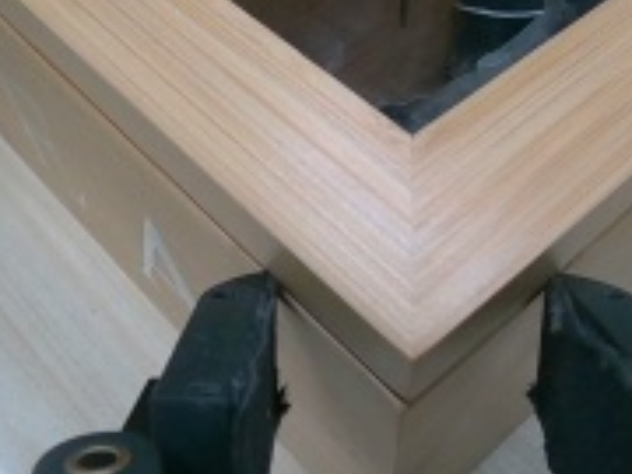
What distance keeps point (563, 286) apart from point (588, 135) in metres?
0.018

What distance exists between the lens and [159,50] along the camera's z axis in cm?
9.7

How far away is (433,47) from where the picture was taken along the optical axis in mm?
197

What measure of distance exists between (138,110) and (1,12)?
4.9 centimetres

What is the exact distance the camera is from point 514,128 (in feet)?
0.288

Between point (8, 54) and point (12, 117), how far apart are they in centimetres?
4.8

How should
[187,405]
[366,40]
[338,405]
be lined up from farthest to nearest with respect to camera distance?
[366,40] → [338,405] → [187,405]

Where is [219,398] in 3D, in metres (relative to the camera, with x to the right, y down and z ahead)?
(-0.008, 0.014, 0.068)

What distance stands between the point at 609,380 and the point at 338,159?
0.121 ft

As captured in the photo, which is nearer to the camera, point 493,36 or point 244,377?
point 244,377

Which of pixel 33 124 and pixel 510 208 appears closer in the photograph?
pixel 510 208

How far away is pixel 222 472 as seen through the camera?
0.069 metres

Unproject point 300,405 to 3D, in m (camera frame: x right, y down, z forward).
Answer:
(-0.003, 0.029, 0.129)

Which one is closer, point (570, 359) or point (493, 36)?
point (570, 359)

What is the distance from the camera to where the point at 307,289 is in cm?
8.4

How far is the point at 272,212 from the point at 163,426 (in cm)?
2.6

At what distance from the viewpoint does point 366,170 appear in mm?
85

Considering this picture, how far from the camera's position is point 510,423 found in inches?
6.11

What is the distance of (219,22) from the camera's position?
0.099 metres

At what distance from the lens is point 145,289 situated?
7.37 inches

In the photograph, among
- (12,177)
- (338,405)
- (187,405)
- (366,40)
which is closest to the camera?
(187,405)

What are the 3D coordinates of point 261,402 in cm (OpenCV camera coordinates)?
(-0.5, 1.7, 7.7)
